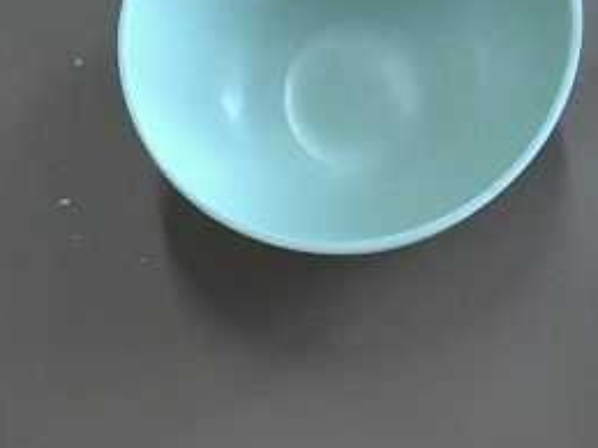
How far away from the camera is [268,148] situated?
35.4 centimetres

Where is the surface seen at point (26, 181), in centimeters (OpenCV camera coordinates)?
(-9.5, -1.5, 37.6)

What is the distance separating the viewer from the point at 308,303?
0.348m

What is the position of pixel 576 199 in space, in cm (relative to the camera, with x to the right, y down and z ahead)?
(8.9, -0.8, 34.2)

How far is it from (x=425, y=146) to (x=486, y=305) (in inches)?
2.18

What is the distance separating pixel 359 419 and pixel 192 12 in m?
0.139

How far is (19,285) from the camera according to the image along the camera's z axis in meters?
0.367

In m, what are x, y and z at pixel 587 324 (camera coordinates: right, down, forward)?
(0.091, 0.032, 0.332)

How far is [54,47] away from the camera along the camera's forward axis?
0.386 meters

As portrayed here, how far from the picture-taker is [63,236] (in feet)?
1.209

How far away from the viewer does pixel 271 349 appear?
0.347m

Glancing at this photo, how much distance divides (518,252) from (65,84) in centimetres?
16.8

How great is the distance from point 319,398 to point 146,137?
99 mm

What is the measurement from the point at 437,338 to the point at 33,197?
0.148 metres

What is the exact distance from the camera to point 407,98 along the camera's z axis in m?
0.355

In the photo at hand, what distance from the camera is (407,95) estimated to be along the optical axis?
35.5cm

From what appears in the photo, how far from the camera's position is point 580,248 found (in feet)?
1.108

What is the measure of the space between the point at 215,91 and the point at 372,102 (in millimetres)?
52
